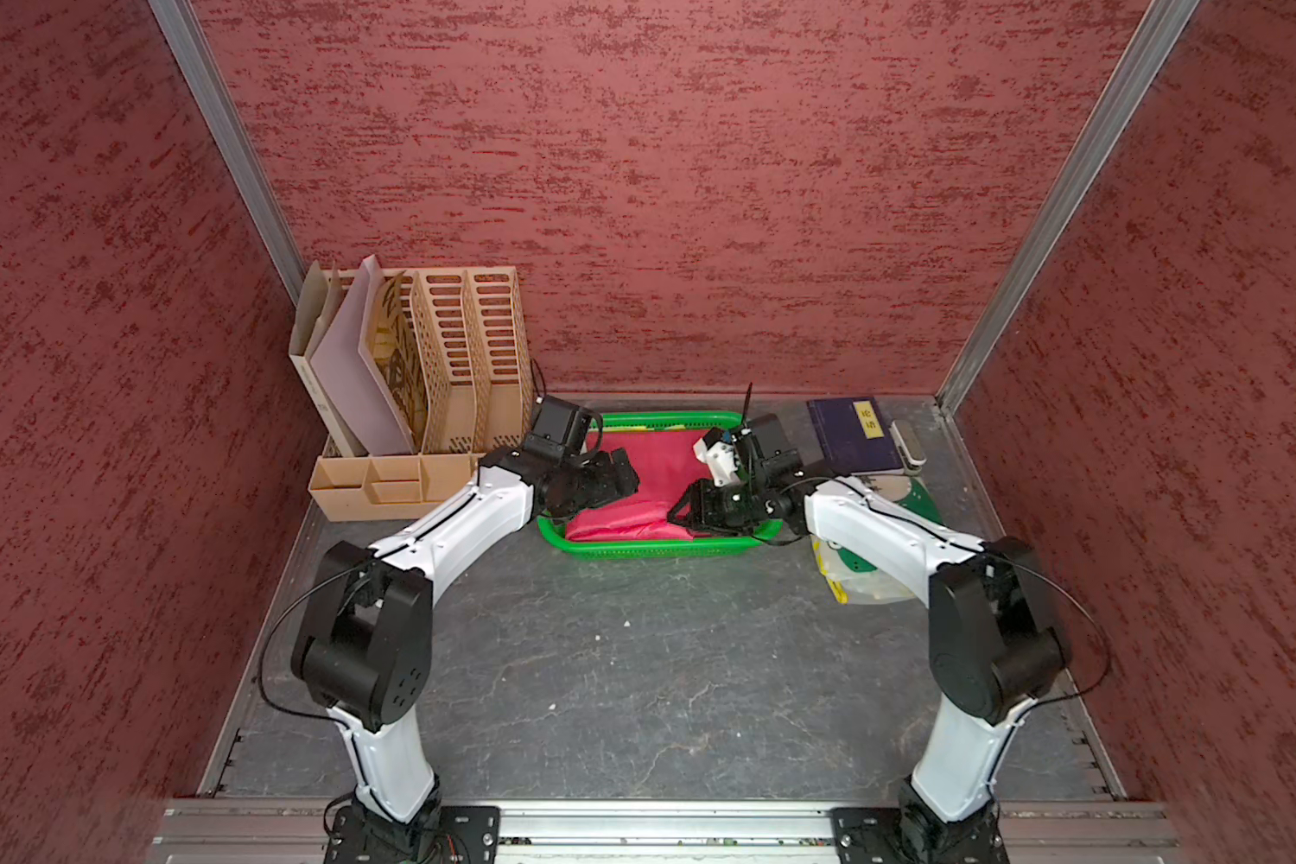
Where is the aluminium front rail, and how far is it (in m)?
(1133, 843), 0.769 m
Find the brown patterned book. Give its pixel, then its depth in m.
(394, 345), 1.027 m
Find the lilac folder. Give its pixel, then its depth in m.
(366, 417), 0.988 m
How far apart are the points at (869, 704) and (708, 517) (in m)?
0.35
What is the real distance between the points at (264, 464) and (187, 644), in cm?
29.3
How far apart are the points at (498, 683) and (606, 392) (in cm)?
61.3
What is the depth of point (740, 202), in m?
0.95
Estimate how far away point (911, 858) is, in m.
0.72
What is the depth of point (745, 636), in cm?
92.7
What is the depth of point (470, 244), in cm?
101.2
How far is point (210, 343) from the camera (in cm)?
84.5
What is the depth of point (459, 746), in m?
0.83
